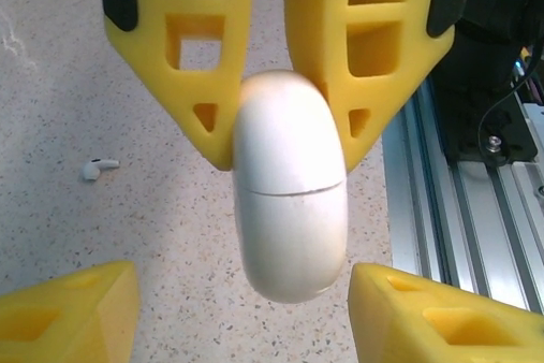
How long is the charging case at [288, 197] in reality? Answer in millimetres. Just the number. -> 44
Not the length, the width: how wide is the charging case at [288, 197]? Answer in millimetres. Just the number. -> 20
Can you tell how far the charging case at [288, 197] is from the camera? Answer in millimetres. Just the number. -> 69
